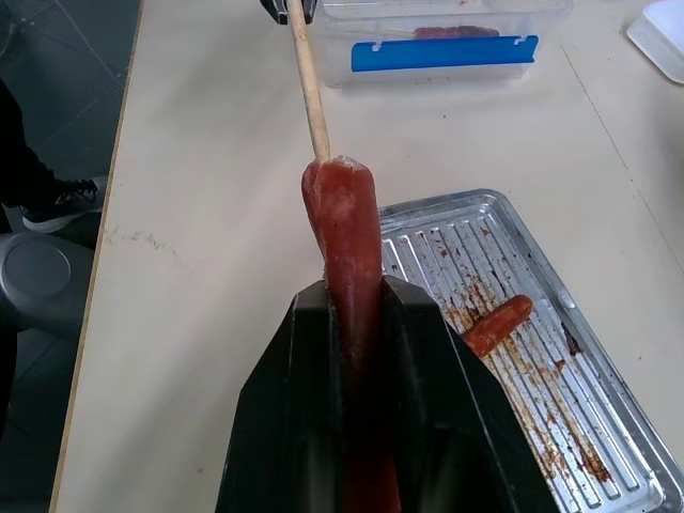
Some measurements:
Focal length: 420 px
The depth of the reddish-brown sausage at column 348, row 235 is 9cm.
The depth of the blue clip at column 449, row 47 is 32cm.
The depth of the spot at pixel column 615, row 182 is 33cm.
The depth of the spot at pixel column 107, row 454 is 22cm.
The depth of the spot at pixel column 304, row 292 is 9cm.
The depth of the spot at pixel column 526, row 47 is 33cm.
